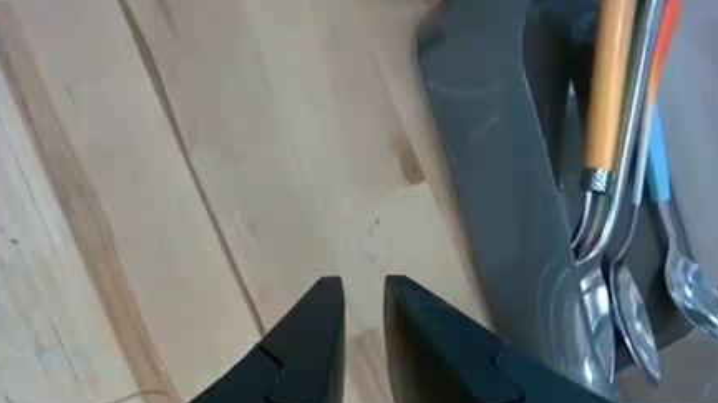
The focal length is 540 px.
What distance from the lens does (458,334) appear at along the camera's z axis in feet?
0.259

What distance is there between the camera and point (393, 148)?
0.222 m

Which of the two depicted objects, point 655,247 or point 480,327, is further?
point 655,247

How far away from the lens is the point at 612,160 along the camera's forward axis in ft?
0.743

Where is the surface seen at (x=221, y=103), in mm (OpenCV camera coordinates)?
(-51, -36, 196)

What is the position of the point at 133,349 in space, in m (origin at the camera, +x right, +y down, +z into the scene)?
(-0.075, 0.049, 0.174)

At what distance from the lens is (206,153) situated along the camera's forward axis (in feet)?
0.628

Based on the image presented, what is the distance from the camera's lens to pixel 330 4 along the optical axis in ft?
0.718

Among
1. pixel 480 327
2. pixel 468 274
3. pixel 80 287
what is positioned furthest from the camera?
pixel 468 274

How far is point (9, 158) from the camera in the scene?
166 mm

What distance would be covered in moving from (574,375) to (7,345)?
194mm

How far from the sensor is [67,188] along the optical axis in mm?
172

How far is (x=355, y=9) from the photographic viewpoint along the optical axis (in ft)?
0.732

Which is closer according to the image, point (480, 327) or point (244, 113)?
point (480, 327)

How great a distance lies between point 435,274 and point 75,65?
154mm

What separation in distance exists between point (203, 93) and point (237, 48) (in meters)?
0.022

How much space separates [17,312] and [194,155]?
0.250ft

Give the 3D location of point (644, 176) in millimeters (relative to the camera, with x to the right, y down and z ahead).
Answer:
(133, -12, 261)

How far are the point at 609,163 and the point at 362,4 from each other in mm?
119

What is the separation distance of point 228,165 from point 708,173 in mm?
246

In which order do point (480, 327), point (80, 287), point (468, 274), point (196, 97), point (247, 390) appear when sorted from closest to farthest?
point (247, 390) → point (480, 327) → point (80, 287) → point (196, 97) → point (468, 274)

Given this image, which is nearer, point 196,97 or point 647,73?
point 196,97

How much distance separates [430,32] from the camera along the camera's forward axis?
0.704ft
